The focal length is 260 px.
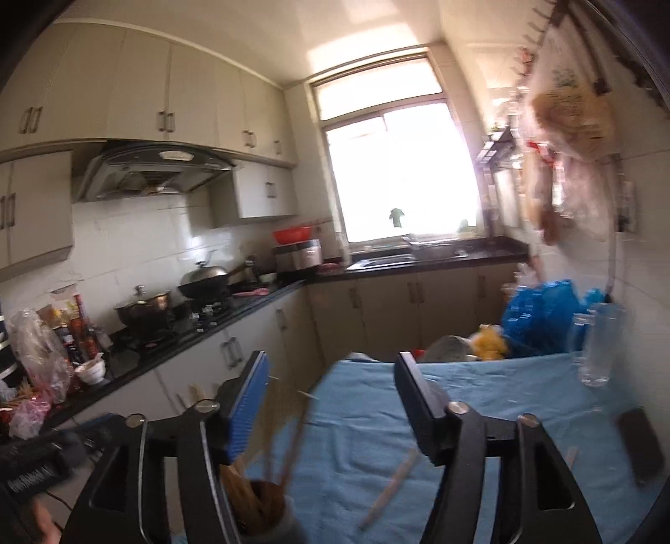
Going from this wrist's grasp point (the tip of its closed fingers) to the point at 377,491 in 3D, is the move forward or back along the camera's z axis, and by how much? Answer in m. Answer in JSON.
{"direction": "forward", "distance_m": 0.130}

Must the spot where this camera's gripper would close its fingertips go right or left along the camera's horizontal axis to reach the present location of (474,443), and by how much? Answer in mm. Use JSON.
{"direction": "right", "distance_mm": 41}

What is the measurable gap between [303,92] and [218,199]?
132.6 centimetres

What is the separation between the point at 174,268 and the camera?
53.42 inches

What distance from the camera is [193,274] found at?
3.938 ft

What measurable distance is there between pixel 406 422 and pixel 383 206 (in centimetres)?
185.9

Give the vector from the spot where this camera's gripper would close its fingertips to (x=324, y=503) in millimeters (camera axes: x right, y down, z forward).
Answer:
(-8, 248, 124)

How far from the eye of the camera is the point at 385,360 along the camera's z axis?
162.3 cm

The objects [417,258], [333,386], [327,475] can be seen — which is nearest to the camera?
[327,475]

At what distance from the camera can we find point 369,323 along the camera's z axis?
5.238 feet

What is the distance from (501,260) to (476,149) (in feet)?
3.019

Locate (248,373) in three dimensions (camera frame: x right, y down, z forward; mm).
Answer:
(-34, 36, 101)

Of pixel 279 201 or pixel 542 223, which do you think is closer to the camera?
pixel 542 223

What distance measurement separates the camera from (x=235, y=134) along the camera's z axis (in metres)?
1.362

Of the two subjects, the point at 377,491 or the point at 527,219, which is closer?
the point at 377,491

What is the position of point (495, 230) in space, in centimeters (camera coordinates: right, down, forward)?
(117.0, -41.5, 151.8)

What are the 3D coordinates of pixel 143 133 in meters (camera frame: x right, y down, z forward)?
(-0.861, -0.719, 0.783)

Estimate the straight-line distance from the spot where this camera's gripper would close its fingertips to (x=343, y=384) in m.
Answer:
0.447

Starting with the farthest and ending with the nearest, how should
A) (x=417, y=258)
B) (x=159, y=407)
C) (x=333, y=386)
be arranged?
(x=417, y=258) → (x=159, y=407) → (x=333, y=386)

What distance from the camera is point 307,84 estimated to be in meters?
1.823

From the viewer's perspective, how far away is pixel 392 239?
2.014 m

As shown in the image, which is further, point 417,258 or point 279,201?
point 279,201

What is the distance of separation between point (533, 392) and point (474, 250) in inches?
51.98

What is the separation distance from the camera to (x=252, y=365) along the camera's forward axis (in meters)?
0.107

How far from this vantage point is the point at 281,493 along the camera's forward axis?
18.7 cm

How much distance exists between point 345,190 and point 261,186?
2.386 ft

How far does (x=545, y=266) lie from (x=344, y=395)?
1.097 meters
